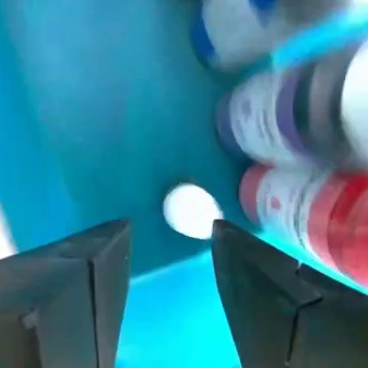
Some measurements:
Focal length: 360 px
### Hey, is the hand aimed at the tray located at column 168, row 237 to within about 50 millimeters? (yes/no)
yes

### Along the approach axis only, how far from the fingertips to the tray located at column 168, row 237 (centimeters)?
approx. 3.9 centimeters

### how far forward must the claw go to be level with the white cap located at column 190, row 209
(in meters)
approx. 0.028 meters

